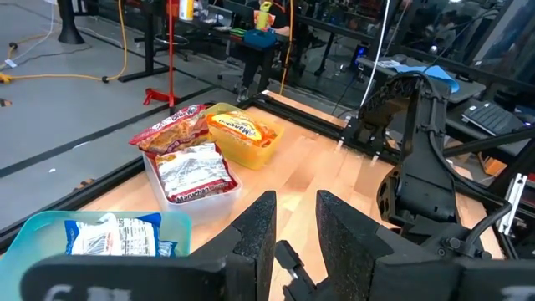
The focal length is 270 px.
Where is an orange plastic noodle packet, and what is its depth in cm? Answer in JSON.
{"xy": [249, 130], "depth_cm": 59.3}
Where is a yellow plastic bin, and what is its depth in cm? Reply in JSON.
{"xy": [252, 155], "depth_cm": 58.2}
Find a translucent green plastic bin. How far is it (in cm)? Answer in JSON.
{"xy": [39, 242], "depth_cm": 33.0}
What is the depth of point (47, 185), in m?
1.410
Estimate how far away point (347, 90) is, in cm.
365.4
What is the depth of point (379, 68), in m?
1.169
